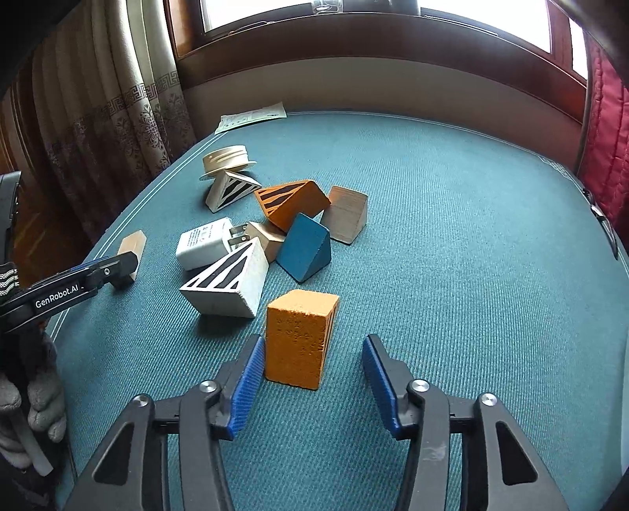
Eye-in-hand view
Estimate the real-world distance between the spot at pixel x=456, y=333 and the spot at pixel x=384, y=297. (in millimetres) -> 51 millimeters
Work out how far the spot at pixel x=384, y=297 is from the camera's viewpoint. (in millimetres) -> 145 millimeters
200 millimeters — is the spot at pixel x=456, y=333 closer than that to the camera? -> yes
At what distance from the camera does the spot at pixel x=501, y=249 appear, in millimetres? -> 157 millimeters
